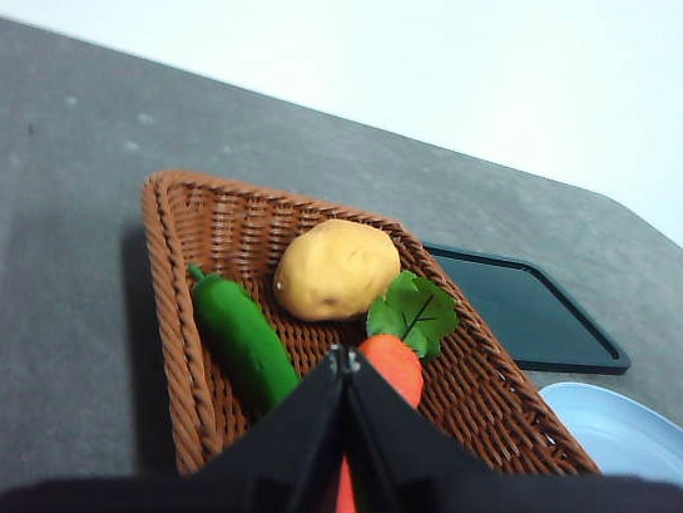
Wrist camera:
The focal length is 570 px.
Point to a green vegetable, then give the depth in m.
Answer: 243,338, 0.281 meters
Which would the camera see as farther away: the surface at 362,63 or the surface at 583,454?
Answer: the surface at 362,63
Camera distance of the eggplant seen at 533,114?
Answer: not in view
Please compute the straight-line distance between the brown wicker basket seen at 171,290 and the surface at 286,173.
Answer: 0.359 meters
How far is the surface at 44,277 from the carrot seen at 394,368?
Answer: 0.199 meters
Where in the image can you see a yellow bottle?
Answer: no yellow bottle in view
Measure the straight-line distance from the tan-yellow potato seen at 335,267 to the surface at 422,287.
Answer: 0.052 meters
